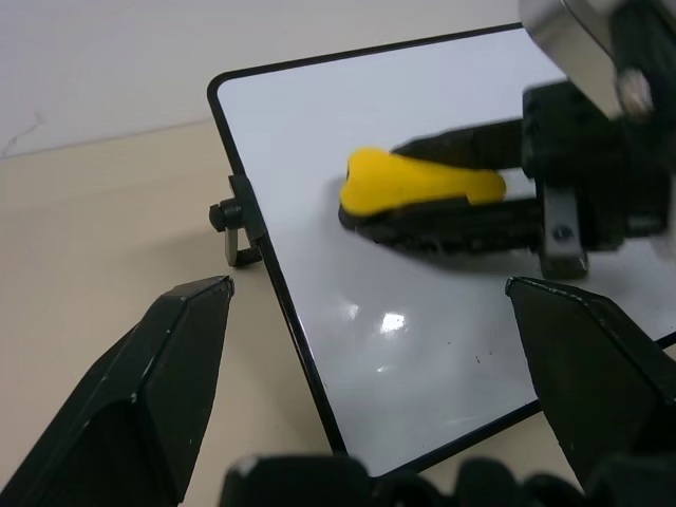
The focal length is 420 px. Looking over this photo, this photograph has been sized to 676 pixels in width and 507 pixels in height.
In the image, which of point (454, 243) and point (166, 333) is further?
point (454, 243)

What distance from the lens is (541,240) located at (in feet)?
0.479

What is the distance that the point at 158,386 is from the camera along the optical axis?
63 mm

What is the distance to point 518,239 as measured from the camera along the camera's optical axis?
0.154 metres

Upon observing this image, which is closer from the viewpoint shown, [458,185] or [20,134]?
[458,185]

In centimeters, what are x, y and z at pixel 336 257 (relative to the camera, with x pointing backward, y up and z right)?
(-16.9, 0.0, 0.0)

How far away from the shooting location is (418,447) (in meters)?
0.151

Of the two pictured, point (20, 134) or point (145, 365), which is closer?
point (145, 365)

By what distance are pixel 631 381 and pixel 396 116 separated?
161 mm

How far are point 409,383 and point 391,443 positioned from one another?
0.022 metres

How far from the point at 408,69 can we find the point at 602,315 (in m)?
0.175

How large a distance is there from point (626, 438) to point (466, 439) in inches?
3.78

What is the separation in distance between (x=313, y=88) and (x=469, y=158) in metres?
0.080

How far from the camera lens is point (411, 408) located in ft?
0.506

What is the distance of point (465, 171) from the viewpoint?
0.588 feet

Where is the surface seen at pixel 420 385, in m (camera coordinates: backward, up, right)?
(-0.157, -0.049, 0.032)

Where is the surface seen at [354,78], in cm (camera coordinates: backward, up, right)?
(-20.3, 8.8, 0.9)

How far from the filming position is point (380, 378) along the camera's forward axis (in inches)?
6.13

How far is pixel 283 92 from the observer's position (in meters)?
0.193

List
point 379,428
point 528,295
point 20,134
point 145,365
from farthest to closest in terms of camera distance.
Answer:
point 20,134 → point 379,428 → point 528,295 → point 145,365

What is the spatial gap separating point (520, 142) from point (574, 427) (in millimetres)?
121

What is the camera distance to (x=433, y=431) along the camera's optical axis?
153 millimetres

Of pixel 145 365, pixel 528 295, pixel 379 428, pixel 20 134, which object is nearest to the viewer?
pixel 145 365
